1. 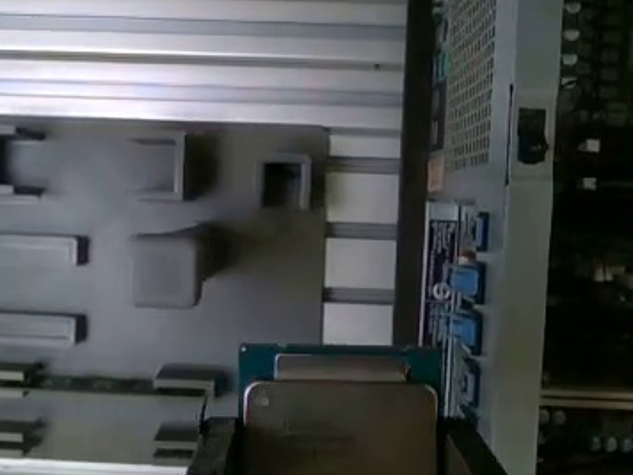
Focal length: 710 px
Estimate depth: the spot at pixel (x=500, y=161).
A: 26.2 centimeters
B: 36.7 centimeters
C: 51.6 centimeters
A
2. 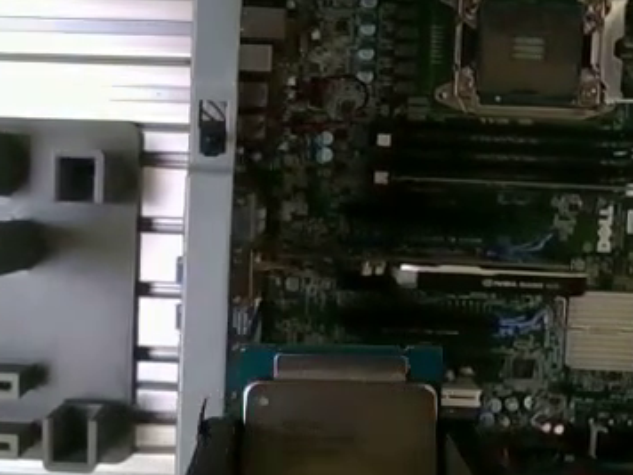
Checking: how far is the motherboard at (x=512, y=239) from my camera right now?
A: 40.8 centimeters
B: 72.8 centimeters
A
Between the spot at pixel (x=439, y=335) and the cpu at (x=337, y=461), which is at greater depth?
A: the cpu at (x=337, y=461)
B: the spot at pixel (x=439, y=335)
B
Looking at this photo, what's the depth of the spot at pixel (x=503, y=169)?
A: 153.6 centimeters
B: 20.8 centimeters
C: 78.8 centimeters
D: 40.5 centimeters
D
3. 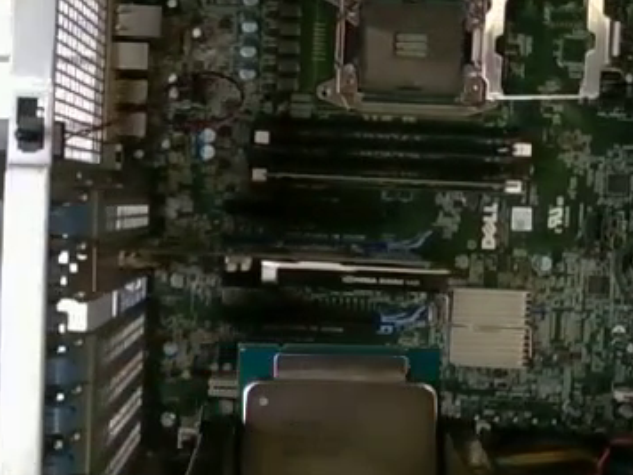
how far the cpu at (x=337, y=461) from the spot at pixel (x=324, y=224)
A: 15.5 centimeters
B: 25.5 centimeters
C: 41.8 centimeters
B
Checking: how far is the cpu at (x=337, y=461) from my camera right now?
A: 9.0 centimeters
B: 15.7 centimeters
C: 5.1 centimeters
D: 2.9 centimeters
B
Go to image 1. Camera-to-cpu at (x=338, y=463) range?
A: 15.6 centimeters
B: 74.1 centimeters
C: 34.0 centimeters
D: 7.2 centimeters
A
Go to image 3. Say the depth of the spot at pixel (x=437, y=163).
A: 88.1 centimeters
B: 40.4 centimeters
B
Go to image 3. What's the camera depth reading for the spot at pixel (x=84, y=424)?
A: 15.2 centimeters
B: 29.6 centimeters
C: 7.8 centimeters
B
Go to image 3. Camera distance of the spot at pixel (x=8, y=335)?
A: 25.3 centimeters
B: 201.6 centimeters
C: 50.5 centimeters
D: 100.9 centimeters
A
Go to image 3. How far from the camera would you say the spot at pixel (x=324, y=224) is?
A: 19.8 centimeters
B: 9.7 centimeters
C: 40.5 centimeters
C
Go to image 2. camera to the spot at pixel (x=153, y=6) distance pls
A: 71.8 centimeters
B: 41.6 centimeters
B
